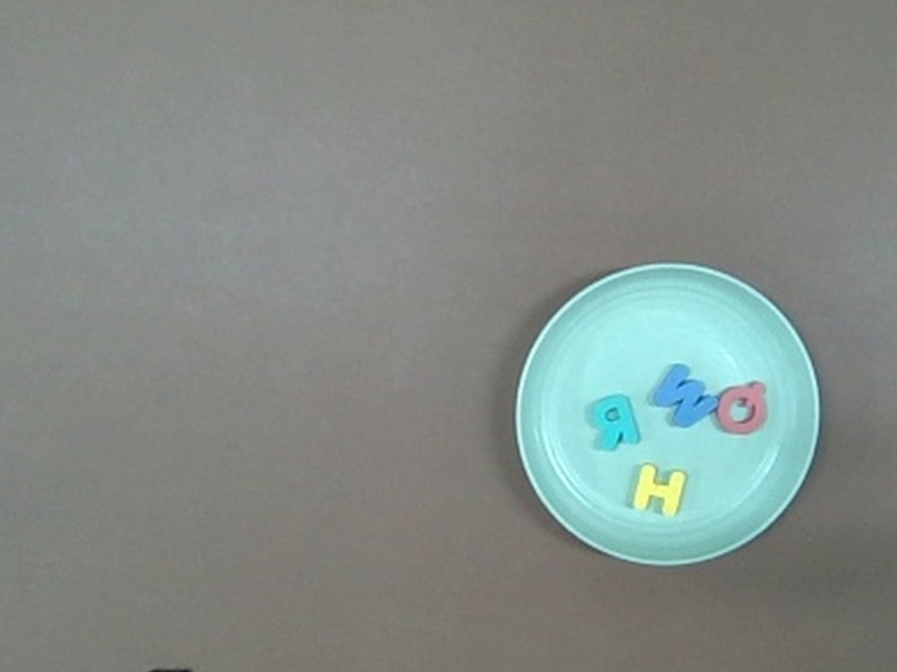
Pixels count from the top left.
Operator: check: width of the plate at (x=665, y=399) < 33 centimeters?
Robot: Yes.
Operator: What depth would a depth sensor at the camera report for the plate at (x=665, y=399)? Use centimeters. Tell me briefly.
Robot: It's roughly 60 centimeters from the lens.
